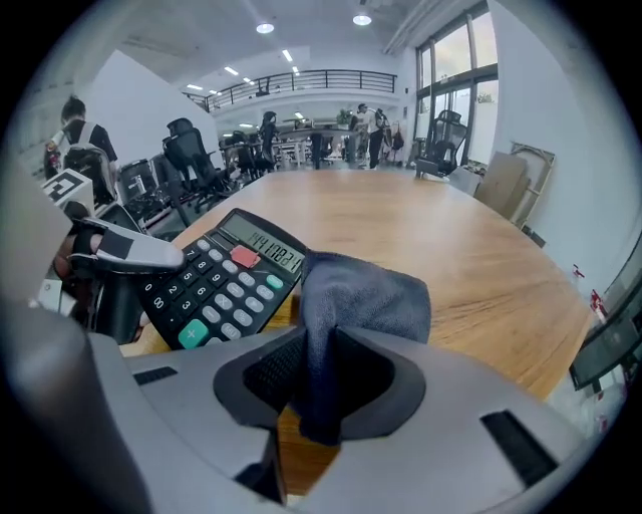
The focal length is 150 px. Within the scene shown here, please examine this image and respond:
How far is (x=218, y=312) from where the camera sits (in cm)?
10.1

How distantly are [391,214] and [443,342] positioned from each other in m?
0.27

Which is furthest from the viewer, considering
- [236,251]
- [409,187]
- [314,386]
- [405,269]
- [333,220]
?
[409,187]

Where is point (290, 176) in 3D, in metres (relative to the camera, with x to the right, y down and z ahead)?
(-0.153, -0.379, 0.683)

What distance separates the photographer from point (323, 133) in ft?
3.67

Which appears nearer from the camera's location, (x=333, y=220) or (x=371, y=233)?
(x=371, y=233)

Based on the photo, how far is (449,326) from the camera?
11.7 centimetres

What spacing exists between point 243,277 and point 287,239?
0.06 m

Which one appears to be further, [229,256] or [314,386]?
[229,256]

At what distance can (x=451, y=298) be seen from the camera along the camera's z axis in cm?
14.1

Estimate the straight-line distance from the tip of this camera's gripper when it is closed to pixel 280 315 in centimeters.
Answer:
5.4

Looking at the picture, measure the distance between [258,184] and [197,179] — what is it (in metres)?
1.38

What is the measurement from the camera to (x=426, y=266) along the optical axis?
0.18m

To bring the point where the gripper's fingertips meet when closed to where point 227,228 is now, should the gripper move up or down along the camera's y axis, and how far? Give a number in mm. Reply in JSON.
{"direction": "up", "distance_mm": 82}

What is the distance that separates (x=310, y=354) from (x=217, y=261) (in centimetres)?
11.5

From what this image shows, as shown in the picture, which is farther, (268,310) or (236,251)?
(236,251)

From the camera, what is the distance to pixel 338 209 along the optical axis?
335mm

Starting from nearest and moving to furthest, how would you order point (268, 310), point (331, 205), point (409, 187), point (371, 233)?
point (268, 310) < point (371, 233) < point (331, 205) < point (409, 187)

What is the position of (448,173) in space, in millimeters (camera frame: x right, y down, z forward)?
(1661, -1059, 1498)

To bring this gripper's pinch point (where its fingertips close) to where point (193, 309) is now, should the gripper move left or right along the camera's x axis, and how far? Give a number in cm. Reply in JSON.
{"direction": "left", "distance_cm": 9.3}

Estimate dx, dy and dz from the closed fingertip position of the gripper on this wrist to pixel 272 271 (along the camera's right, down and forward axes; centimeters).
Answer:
(-4.0, -3.6, 3.3)

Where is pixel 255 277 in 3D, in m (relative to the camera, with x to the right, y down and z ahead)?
(-0.061, 0.021, 0.131)

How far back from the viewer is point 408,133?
3.54 metres

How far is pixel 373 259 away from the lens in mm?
200

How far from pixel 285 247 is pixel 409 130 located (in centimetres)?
575.5

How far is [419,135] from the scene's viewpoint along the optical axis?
334.2 centimetres

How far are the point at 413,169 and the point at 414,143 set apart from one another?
101.7 centimetres
